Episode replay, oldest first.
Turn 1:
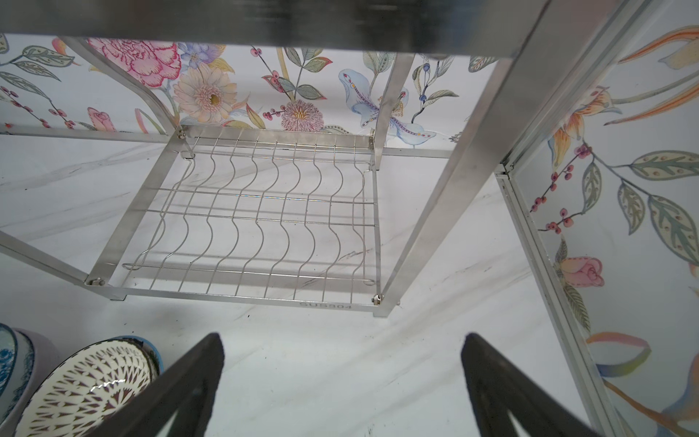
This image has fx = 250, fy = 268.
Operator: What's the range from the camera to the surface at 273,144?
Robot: Roughly 47.6 centimetres.
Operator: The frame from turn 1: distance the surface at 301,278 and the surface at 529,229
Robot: approx 45.4 centimetres
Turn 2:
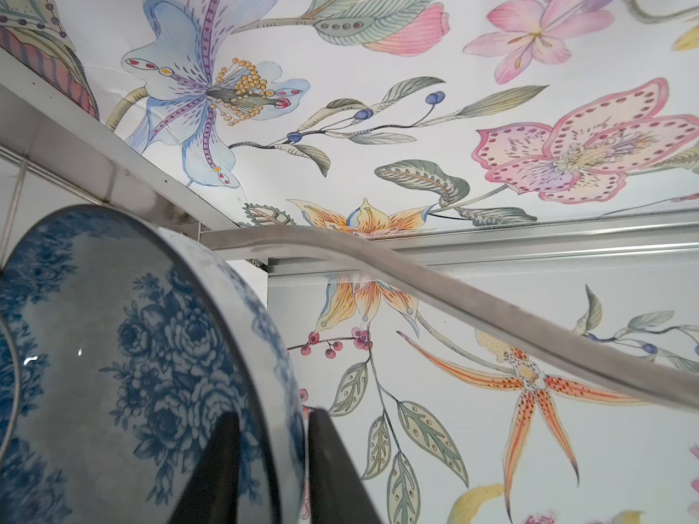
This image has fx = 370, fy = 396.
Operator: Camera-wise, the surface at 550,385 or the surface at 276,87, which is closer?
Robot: The surface at 276,87 is in front.
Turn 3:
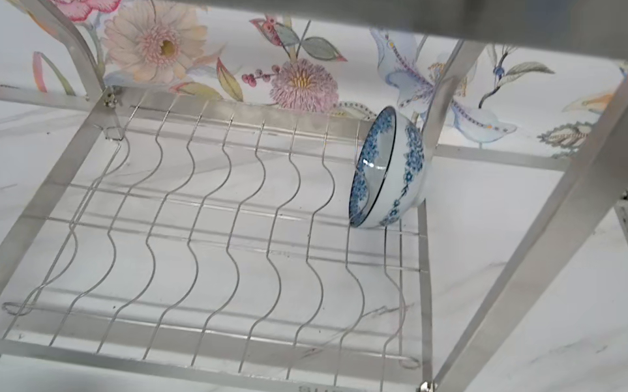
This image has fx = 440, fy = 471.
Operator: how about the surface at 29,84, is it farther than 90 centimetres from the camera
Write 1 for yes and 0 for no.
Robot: 0
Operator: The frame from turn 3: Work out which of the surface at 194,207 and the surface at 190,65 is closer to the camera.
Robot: The surface at 194,207 is closest.
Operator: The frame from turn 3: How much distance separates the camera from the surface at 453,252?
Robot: Roughly 47.6 centimetres.
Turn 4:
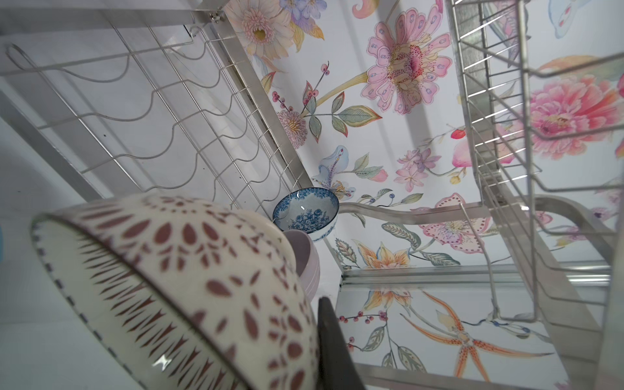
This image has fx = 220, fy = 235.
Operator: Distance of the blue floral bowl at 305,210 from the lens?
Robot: The depth is 42.9 centimetres.
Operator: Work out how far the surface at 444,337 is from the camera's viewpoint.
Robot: 47.9 centimetres, roughly.
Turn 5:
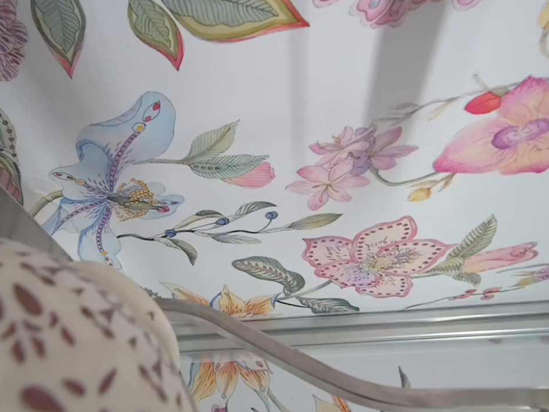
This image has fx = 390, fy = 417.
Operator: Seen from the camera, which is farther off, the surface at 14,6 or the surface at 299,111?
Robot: the surface at 299,111
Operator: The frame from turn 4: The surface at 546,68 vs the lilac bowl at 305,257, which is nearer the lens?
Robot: The nearer one is the lilac bowl at 305,257.
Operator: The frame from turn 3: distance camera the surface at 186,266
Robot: 45.3 centimetres from the camera.
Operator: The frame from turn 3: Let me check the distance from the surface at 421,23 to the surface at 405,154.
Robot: I get 26.2 centimetres.
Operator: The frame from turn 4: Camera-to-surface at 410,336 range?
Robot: Estimated at 50.9 centimetres.
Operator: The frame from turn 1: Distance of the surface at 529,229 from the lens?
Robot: The depth is 48.2 centimetres.
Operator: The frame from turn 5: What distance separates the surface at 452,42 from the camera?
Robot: Approximately 25.7 centimetres.
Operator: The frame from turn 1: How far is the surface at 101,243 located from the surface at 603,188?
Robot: Close to 79.3 centimetres.
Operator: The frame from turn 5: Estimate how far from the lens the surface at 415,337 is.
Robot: The surface at 415,337 sits about 55.8 centimetres away.
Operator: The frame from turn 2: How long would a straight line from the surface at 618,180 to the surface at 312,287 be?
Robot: I'd say 33.0 centimetres.
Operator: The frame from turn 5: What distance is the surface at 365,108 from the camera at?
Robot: I'd estimate 28.8 centimetres.
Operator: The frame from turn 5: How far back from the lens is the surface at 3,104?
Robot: Approximately 23.0 centimetres.
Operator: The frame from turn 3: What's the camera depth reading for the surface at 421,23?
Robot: Depth: 12.4 centimetres.
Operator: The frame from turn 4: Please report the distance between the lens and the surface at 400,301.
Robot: I'd say 58.0 centimetres.
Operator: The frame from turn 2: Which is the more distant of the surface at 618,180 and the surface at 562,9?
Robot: I think the surface at 618,180.
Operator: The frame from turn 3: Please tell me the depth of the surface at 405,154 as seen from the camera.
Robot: The depth is 38.1 centimetres.
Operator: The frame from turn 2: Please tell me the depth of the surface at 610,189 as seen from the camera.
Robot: Maybe 39.0 centimetres.
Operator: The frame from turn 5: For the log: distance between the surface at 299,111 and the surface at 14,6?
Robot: 18.5 centimetres or so.
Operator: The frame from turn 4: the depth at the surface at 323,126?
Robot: Depth: 48.3 centimetres.
